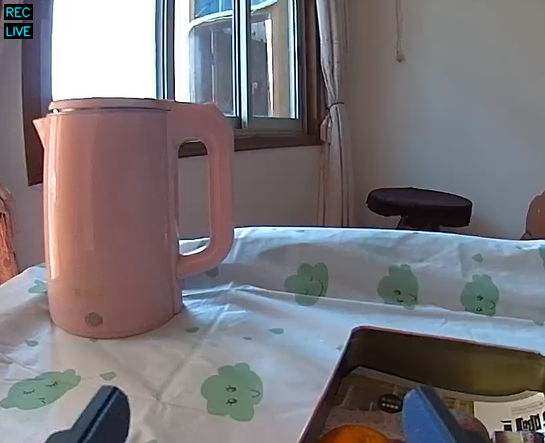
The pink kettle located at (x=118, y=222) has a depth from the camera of 334 mm.
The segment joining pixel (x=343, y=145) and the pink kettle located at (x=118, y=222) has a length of 2192 mm.
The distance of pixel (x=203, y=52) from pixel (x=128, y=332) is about 1583 mm.
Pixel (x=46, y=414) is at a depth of 225 mm.
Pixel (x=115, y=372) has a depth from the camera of 281 mm.
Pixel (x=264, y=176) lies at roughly 1929 mm from the camera.
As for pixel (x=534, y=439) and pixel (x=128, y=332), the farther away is pixel (x=128, y=332).
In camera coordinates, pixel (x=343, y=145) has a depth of 2399 mm.
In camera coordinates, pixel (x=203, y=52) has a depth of 1661 mm.
